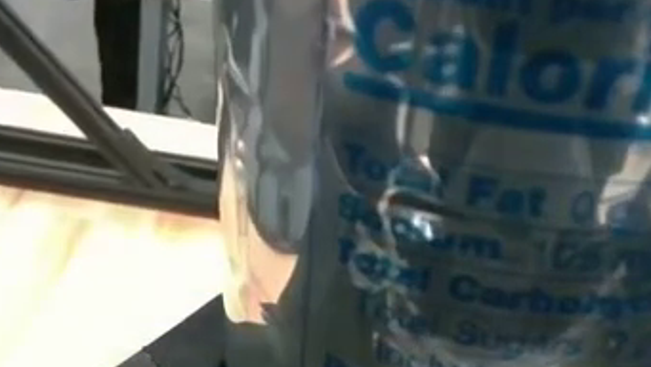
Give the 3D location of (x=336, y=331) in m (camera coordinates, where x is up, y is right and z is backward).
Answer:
(-0.015, 0.001, -0.061)

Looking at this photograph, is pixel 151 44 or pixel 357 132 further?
pixel 151 44

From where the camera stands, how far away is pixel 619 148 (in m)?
0.049

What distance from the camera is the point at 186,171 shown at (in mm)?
613

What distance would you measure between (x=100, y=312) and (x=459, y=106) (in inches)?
18.15

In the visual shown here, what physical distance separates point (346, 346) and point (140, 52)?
167.1 cm

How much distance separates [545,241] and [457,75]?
0.016m

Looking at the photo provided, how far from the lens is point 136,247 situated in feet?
1.768

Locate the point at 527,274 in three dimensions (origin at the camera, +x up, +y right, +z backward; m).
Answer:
(-0.008, 0.018, -0.053)

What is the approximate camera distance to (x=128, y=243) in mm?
542

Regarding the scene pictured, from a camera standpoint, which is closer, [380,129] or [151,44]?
[380,129]

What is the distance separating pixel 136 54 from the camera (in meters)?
1.650

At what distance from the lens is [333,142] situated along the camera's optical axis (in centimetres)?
5.6

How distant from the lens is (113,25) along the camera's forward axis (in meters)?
1.639

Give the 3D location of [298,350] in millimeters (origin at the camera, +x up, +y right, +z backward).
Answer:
(-17, -3, -64)

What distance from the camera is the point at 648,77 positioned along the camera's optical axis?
0.048 meters

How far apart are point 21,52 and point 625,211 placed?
0.542 meters

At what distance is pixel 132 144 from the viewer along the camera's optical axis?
1.832 ft

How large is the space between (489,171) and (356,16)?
0.017m

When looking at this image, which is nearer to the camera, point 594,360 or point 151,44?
point 594,360

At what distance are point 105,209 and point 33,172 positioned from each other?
72 mm
